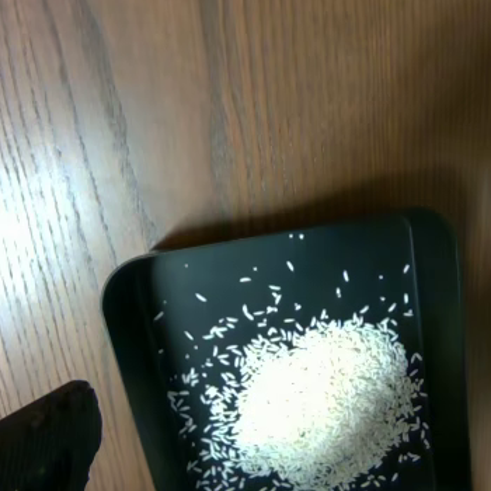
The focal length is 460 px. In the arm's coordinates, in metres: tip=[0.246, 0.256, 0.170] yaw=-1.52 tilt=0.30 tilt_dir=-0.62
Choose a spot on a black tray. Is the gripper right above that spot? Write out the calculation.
Black tray: at (371, 247)
Where the gripper would land: (245, 231)
Offset right in the image ≈ 0.075 m
Offset up in the image ≈ -0.012 m
Image right, in the arm's axes = (cos(yaw), sin(yaw)) = (cos(-1.52), sin(-1.52)) = (0.051, -0.999)
Image up, in the arm's axes = (-sin(yaw), cos(yaw)) = (0.999, 0.051)
Move = offset right · image right + offset up · image up = 0.075 · (0.051, -0.999) + (-0.012) · (0.999, 0.051) = (-0.008, -0.076) m
New position = tip + move = (0.246, 0.256) + (-0.008, -0.076) = (0.238, 0.180) m
Distance to move = √((-0.008)² + (-0.076)²) = 0.076 m
Lined up (within 0.02 m)? 0.076 ≥ 0.02, so no
